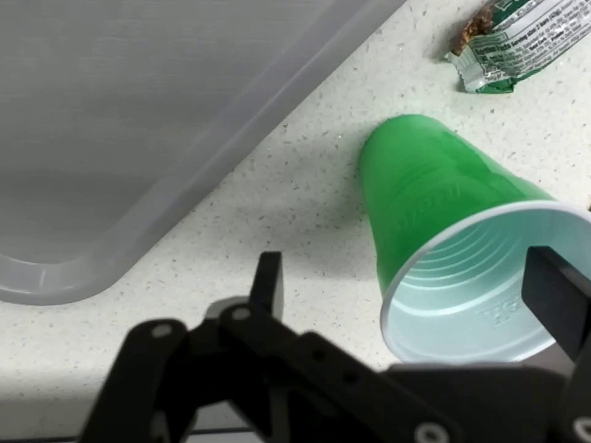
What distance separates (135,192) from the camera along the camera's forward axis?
0.258m

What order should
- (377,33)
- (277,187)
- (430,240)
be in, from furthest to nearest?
(277,187) > (377,33) > (430,240)

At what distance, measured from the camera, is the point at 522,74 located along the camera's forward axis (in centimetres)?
22.0

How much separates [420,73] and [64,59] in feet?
0.578

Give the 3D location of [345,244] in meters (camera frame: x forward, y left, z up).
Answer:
(0.301, -0.034, -0.015)

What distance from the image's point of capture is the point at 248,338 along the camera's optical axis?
0.102m

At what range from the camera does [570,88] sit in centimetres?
25.1

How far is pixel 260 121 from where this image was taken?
227 millimetres

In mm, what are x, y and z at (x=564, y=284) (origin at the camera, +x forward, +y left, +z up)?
(130, -80, -19)

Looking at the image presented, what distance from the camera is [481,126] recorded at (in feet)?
0.850

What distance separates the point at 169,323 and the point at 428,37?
19.4cm

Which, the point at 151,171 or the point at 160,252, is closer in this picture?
the point at 151,171

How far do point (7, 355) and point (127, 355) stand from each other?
287mm

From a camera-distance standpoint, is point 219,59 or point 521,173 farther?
point 521,173

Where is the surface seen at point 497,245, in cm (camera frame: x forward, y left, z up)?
(21.4, -9.9, -1.2)

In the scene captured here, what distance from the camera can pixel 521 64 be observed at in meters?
0.215

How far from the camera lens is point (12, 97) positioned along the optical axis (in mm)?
222

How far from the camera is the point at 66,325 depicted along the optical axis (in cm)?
31.5

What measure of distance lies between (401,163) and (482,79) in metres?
0.074

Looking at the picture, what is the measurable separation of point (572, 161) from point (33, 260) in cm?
34.1

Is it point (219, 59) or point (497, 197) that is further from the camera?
point (219, 59)

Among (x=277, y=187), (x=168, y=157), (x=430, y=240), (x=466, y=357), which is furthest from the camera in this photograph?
(x=277, y=187)

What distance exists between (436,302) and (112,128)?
18.6 centimetres
